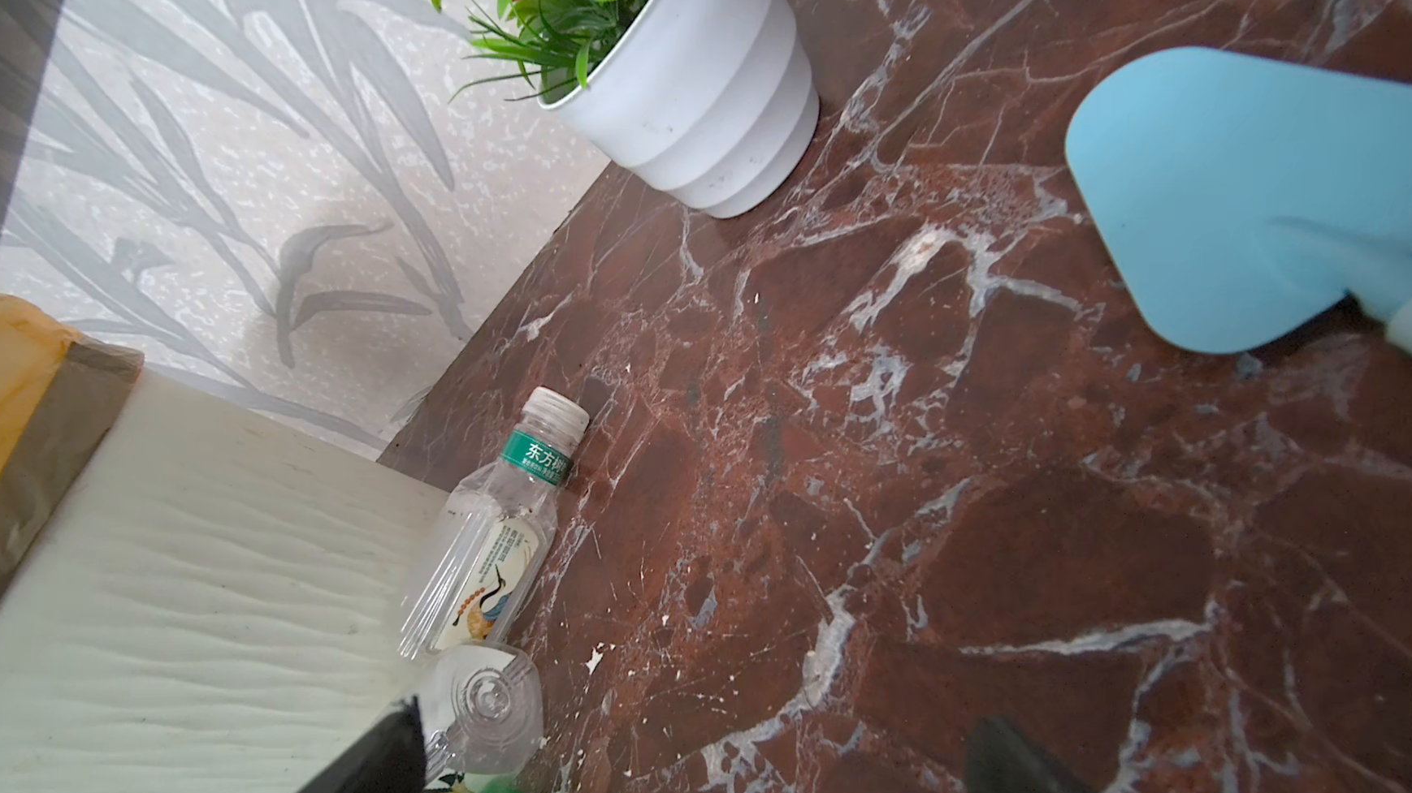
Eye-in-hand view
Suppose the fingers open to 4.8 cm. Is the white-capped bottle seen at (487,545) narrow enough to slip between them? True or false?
False.
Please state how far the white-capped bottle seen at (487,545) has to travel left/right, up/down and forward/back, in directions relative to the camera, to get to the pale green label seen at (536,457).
2.1 cm to the right, 4.5 cm up and 2.4 cm forward.
